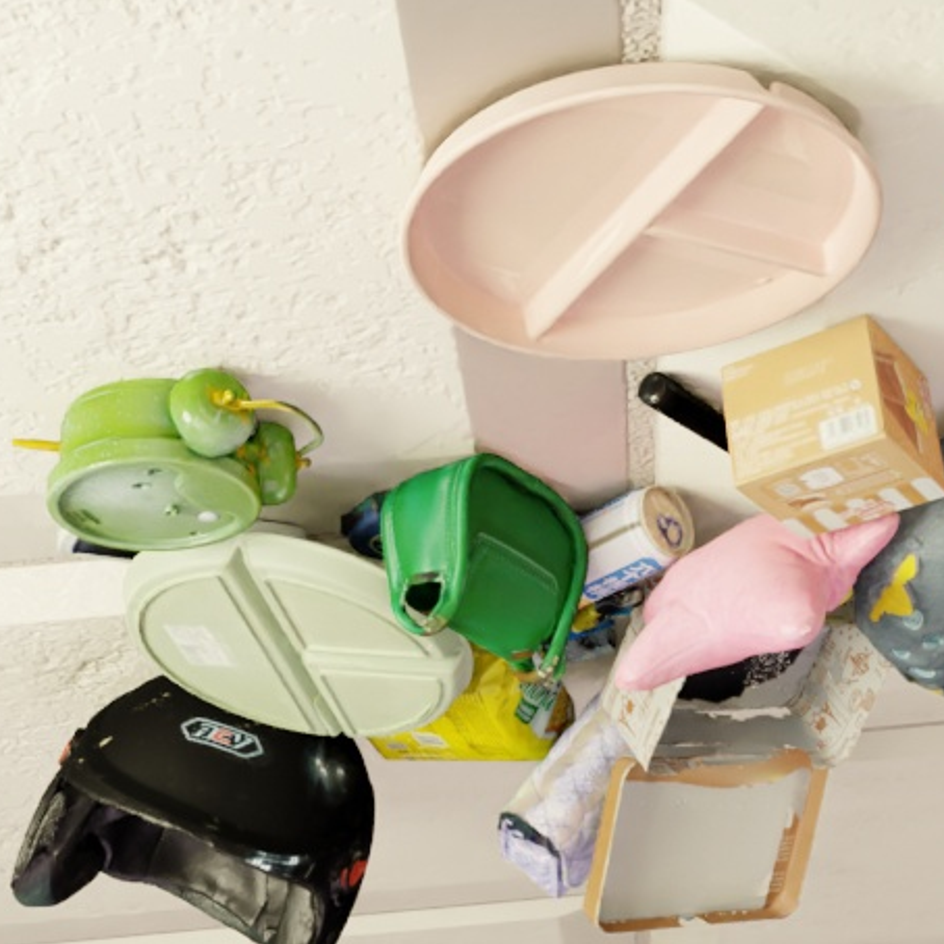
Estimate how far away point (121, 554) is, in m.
1.185
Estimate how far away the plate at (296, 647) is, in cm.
121.7
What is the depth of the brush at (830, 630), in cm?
139.8
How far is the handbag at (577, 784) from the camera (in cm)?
142.1
